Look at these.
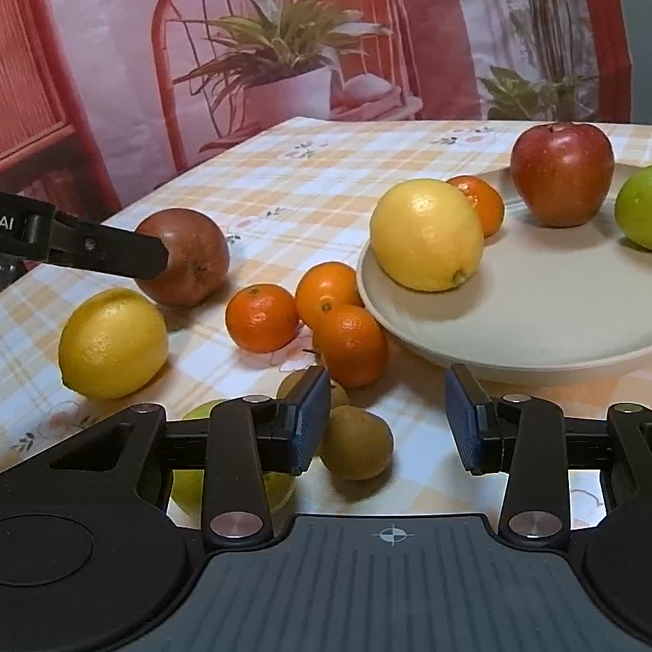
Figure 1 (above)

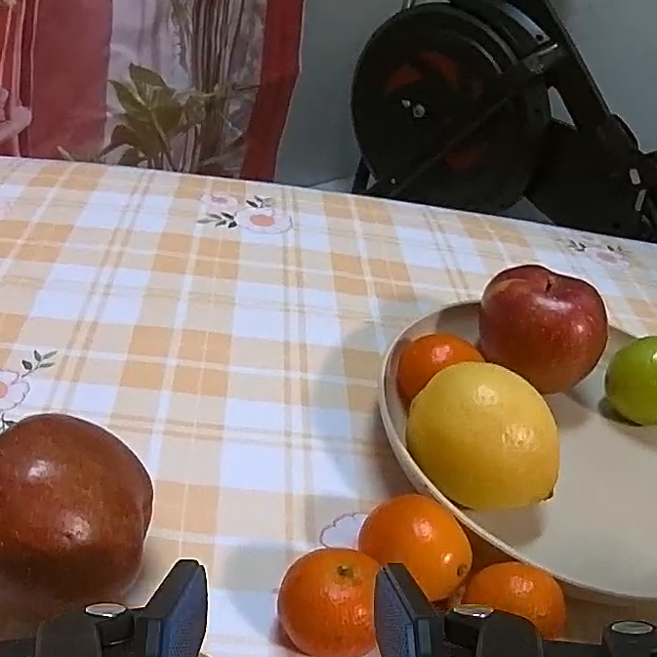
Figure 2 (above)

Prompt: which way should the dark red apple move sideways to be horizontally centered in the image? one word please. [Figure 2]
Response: left

